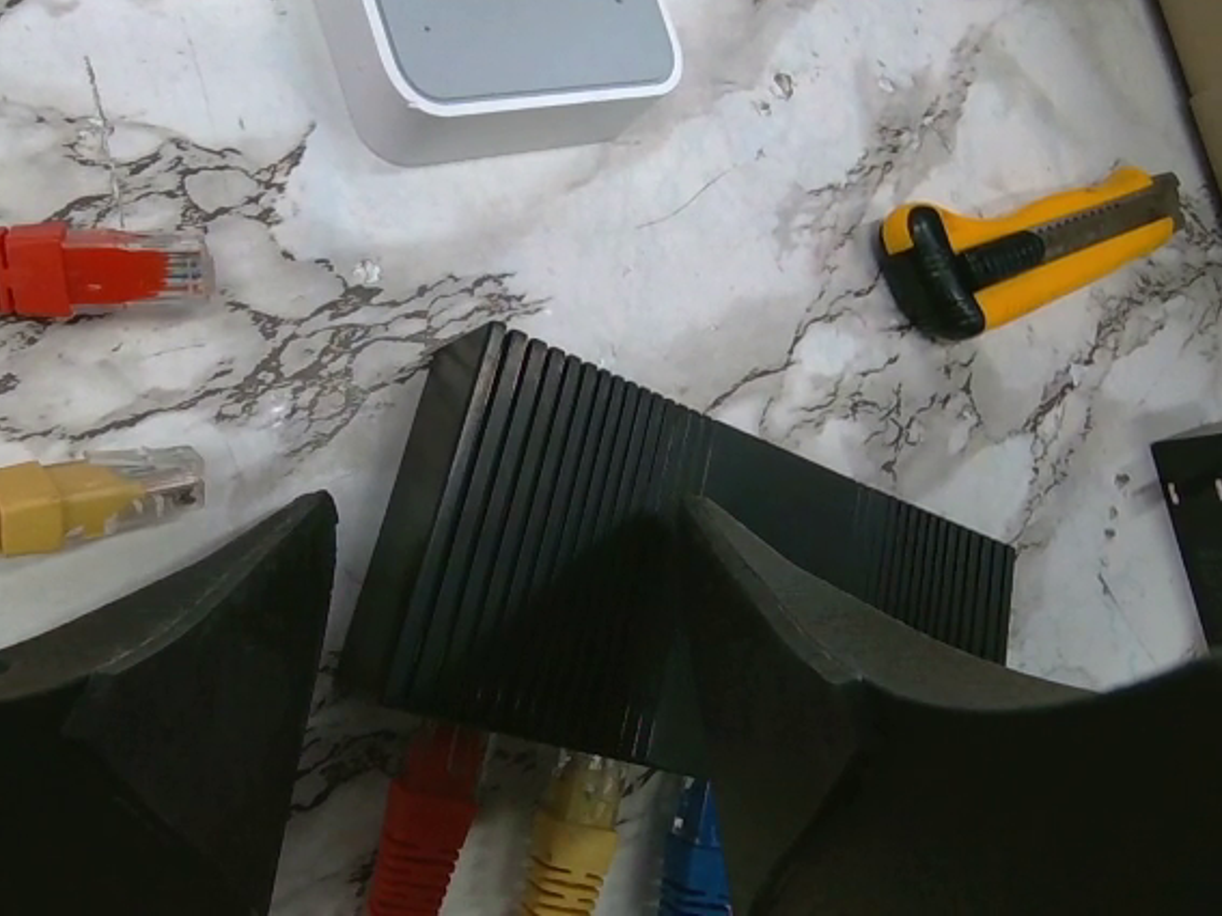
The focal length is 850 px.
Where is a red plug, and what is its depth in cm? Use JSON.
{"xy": [48, 270], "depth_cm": 12.8}
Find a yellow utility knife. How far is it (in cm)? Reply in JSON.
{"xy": [962, 274], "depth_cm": 22.1}
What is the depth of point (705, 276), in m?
0.204
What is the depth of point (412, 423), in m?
0.165
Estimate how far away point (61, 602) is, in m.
0.134
